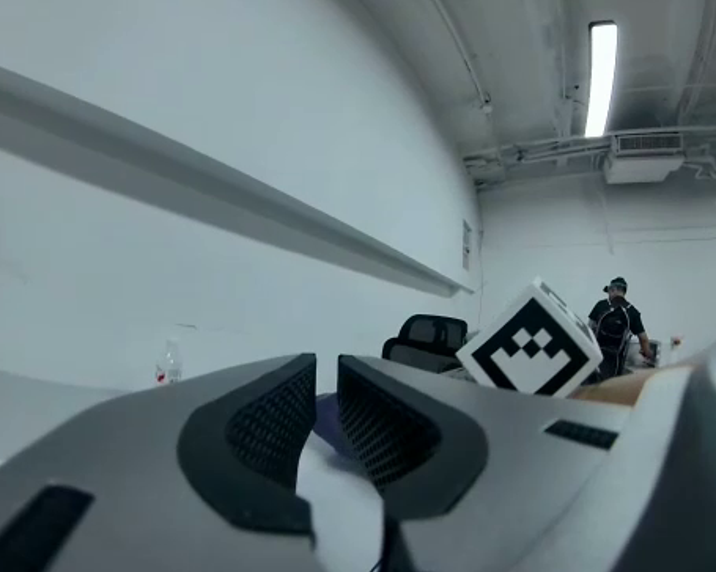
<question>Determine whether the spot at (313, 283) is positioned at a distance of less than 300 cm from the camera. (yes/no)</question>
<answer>Yes.</answer>
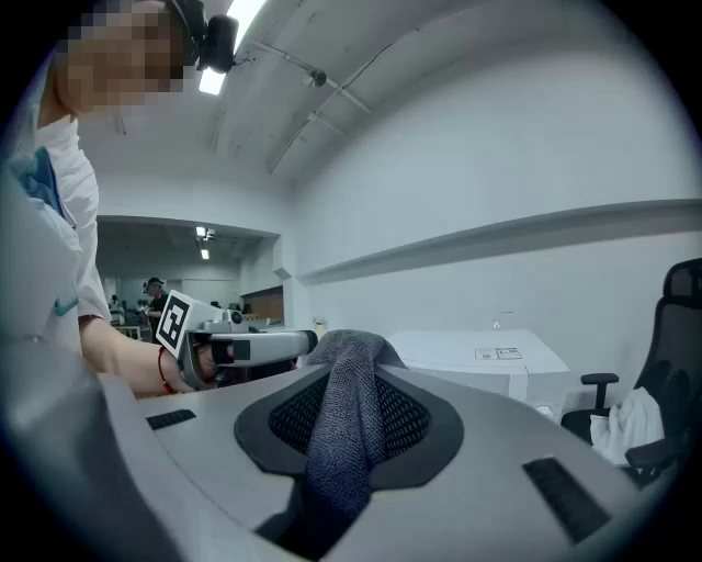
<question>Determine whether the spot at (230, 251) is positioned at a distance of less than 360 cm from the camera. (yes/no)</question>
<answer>No.</answer>
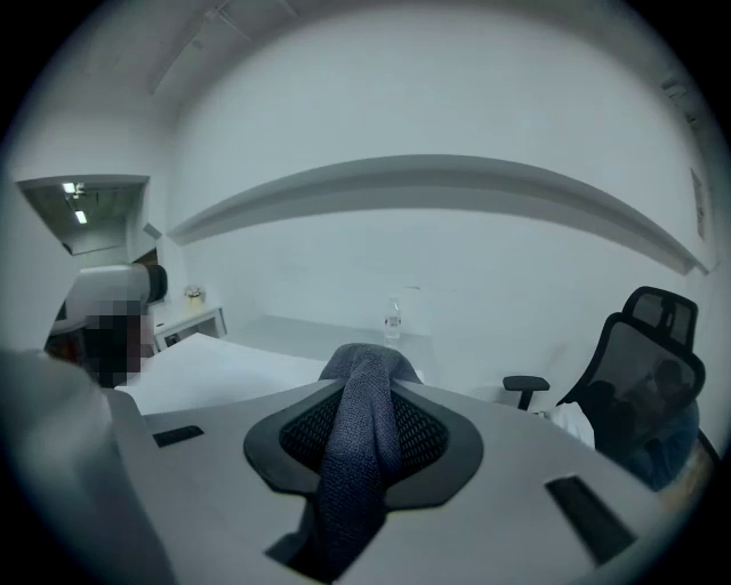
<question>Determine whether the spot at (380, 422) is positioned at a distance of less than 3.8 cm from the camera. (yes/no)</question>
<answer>No.</answer>
